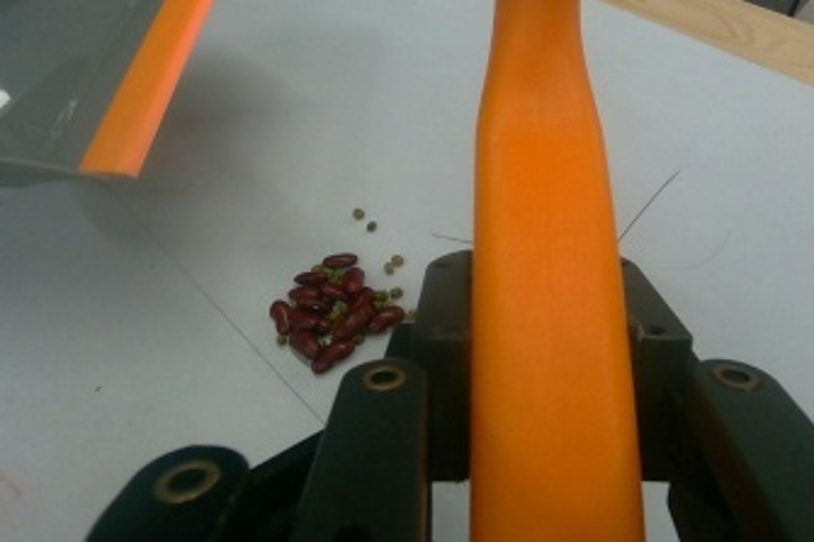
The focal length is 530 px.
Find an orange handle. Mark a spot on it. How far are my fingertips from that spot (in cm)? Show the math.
Where the fingertips would meet: at (522, 295), depth ≈ 11.2 cm
Orange handle: at (555, 436), depth ≈ 6.9 cm
Ahead = object depth - fingertip depth = 6.9 - 11.2 = -4.3 cm
Right of the fingertips ≈ 0.1 cm
Down from the fingertips ≈ 1.6 cm
Distance = √(ahead² + right² + down²) = √((-4.3)² + 0.1² + 1.6²) = 4.6 cm
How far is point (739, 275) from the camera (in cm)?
22.1
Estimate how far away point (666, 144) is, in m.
0.268
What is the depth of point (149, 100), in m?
0.165
